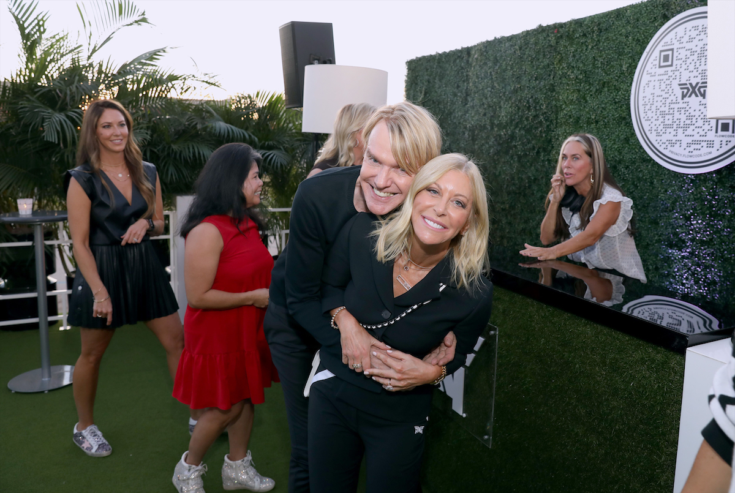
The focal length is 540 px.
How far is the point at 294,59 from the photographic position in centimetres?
536

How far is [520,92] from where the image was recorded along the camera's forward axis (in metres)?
5.15

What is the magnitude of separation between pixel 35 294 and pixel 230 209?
3.61m

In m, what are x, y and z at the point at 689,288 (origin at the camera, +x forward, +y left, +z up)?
(3.76, -2.25, -0.30)

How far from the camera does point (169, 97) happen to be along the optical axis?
236 inches

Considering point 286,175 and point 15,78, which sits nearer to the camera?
point 15,78

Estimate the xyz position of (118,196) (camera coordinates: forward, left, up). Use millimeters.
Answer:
(2773, 1285, 256)

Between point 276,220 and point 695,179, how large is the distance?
4.39 metres

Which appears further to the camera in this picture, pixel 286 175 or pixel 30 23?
pixel 286 175

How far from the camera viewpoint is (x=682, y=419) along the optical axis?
4.33 ft

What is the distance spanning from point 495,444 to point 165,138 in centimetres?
484

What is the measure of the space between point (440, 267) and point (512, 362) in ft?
2.67

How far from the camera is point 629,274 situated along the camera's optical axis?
321 cm

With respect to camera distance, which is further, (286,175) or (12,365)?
(286,175)

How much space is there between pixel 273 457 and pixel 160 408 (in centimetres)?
99

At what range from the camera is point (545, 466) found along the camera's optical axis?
1926mm

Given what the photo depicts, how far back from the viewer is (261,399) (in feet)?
7.97

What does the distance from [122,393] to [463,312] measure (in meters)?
3.09

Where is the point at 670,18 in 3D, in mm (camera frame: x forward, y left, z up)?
(3666, -2070, 1554)

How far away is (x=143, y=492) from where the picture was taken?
2.62 meters

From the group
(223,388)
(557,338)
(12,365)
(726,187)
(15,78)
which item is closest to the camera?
(557,338)

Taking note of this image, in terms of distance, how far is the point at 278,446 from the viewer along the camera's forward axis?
10.3ft

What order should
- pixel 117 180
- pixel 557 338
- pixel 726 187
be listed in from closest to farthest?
pixel 557 338 → pixel 117 180 → pixel 726 187
